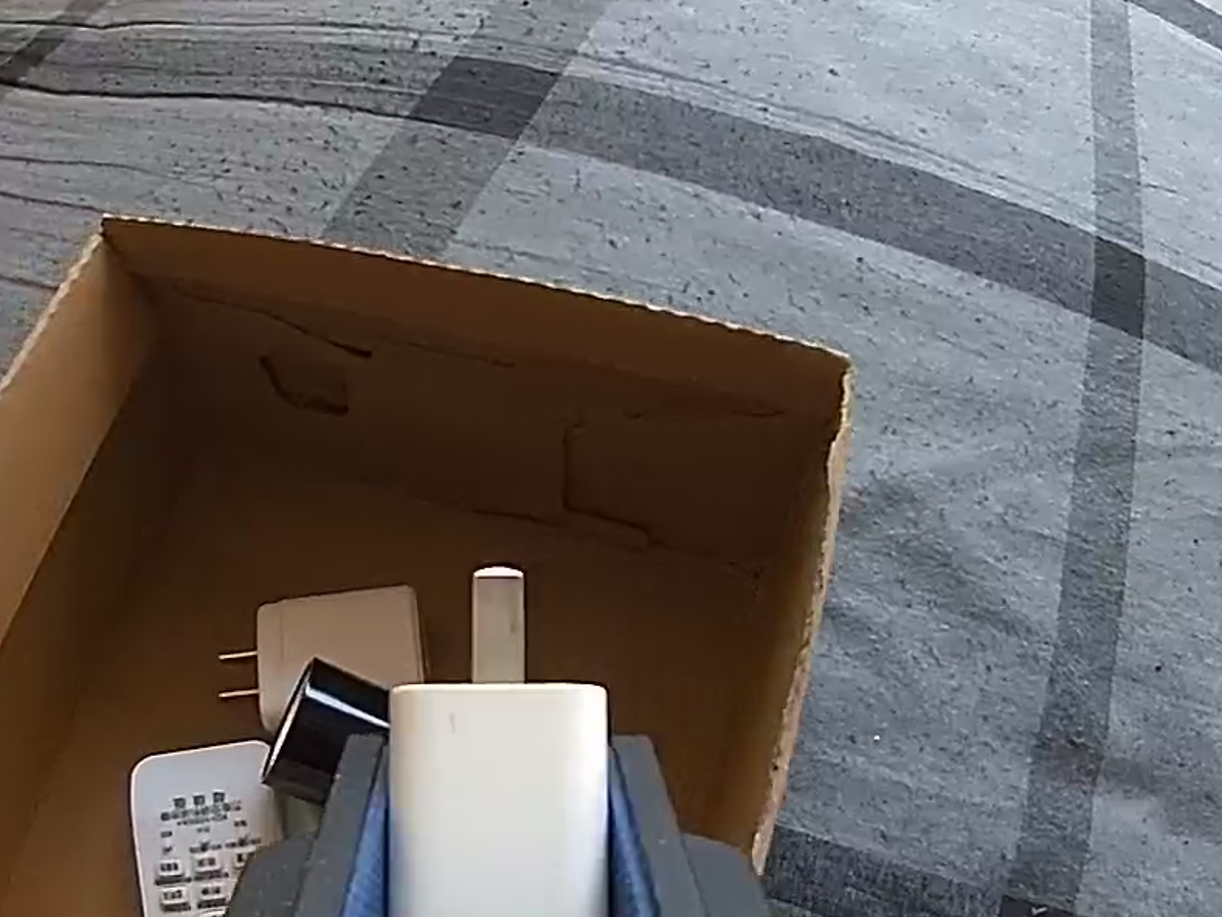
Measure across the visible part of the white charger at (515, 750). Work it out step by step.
Actual size ≈ 2.4 cm
Opposite edges: (391, 750), (608, 750)
Size in pixels = 608 − 391 = 217 px
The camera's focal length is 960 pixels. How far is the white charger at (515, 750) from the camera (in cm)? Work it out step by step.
Depth = focal length × actual size / size in pixels = 960 × 2.4 / 217 = 10.6 cm
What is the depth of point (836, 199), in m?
0.381
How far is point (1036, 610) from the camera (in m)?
0.293
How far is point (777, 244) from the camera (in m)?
0.371
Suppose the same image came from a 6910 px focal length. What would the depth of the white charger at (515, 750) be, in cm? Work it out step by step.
Depth = focal length × actual size / size in pixels = 6910 × 2.4 / 217 = 76.4 cm
